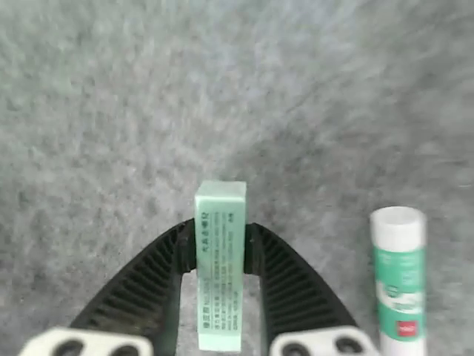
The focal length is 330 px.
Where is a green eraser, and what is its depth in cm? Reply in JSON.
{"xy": [220, 274], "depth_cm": 12.2}
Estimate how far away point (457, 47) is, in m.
0.134
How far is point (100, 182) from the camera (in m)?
0.144
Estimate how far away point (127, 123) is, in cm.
13.8
